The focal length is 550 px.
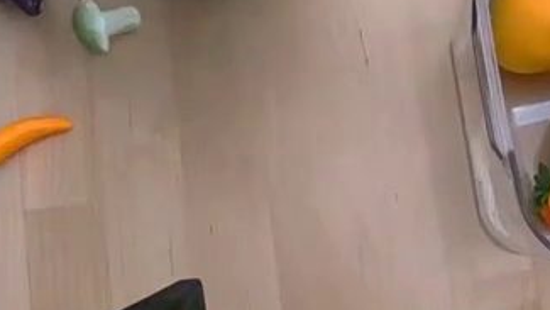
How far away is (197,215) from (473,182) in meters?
0.157

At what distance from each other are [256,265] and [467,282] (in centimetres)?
11.8

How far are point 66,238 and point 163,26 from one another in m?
0.135

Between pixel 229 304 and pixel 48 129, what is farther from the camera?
pixel 48 129

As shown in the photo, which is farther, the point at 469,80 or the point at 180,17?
the point at 180,17

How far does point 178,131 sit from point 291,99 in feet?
0.223

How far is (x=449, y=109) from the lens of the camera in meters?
0.312

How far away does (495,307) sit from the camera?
0.928ft

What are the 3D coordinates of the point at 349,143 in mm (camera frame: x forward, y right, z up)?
(315, 43, 6)

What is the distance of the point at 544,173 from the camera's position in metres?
0.293

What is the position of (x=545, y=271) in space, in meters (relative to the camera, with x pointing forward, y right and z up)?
(0.283, 0.149, -0.064)

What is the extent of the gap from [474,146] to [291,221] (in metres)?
0.112

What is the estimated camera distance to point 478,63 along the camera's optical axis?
309mm

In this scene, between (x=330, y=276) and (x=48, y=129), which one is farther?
(x=48, y=129)

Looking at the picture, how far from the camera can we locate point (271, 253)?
0.307 m

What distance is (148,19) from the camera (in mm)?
349

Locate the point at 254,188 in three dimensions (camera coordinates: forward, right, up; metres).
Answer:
(0.317, -0.011, -0.020)

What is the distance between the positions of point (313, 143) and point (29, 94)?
0.170 meters

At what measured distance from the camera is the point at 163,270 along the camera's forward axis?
0.313 m

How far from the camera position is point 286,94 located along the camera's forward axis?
327mm

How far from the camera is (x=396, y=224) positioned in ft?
0.988
